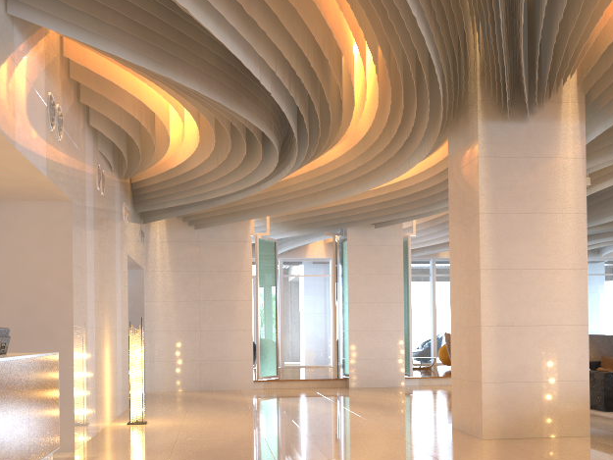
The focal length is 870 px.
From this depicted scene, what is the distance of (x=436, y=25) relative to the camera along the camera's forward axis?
7.49 metres

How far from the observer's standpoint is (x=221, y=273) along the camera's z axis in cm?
1909

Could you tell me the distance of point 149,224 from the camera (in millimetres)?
19060

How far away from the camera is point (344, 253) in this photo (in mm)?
19552

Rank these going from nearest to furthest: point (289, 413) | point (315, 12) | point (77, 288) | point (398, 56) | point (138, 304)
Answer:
point (315, 12) → point (398, 56) → point (77, 288) → point (289, 413) → point (138, 304)

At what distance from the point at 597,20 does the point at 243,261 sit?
12218mm

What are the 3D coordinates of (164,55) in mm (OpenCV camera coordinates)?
(-1246, -1519, 7908)

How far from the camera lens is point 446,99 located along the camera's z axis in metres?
9.65

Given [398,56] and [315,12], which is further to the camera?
[398,56]

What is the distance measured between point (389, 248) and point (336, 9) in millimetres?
11244

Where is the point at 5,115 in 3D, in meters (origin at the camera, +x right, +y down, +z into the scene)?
(-2.13, -0.80, 6.36)

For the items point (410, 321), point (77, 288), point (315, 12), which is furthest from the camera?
point (410, 321)

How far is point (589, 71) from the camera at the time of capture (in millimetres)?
9659

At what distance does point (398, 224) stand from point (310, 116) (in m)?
7.35

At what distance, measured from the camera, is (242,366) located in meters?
18.9

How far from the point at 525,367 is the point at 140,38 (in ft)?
17.3

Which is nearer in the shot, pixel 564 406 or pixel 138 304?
pixel 564 406

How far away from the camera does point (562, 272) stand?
965 centimetres

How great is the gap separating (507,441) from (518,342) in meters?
1.11

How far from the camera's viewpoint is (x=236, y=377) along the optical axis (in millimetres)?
18856

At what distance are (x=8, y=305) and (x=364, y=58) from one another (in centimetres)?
455

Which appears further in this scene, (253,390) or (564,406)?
(253,390)

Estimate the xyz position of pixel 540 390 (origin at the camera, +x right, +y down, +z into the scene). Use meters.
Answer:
(2.61, 1.78, 9.46)
